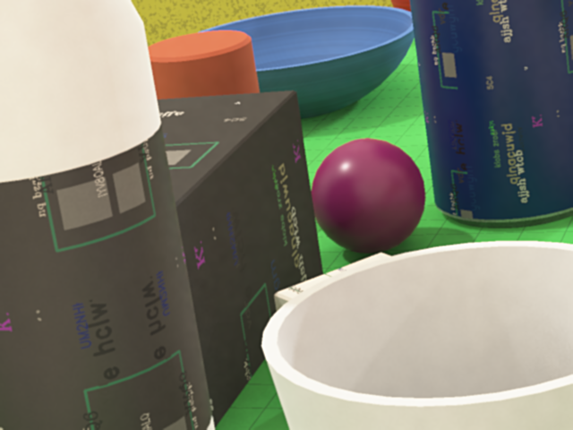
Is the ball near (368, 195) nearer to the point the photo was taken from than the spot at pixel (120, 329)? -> No.
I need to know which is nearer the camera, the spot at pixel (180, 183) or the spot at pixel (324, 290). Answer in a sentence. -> Comparing the spot at pixel (180, 183) with the spot at pixel (324, 290), the nearer to the camera is the spot at pixel (324, 290).
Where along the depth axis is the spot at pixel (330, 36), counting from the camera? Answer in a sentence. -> Along the camera's viewing axis, the spot at pixel (330, 36) is 88.0 centimeters out.
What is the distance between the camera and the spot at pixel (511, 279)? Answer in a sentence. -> The spot at pixel (511, 279) sits 36.7 centimeters from the camera.
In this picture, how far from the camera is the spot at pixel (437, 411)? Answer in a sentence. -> The photo places the spot at pixel (437, 411) at a depth of 29.5 centimeters.
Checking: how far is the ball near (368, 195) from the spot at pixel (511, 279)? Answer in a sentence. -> Between the ball near (368, 195) and the spot at pixel (511, 279), the distance is 22.4 centimeters.
